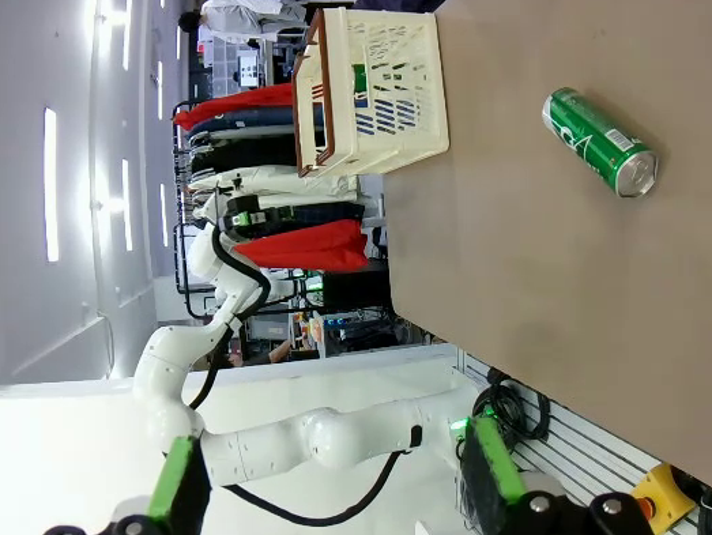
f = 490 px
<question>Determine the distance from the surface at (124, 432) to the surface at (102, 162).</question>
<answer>10.8 ft</answer>
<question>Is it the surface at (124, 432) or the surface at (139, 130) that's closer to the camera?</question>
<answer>The surface at (124, 432)</answer>
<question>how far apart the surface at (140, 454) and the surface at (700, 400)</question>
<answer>6.7 ft</answer>
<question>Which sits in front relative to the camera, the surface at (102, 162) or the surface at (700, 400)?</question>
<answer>The surface at (700, 400)</answer>
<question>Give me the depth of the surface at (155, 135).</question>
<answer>19.0 ft</answer>
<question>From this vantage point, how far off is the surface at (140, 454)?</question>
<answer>6.1 ft</answer>
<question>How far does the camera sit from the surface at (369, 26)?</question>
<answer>2.4 ft</answer>
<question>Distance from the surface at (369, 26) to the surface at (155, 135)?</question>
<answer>19.1 ft</answer>
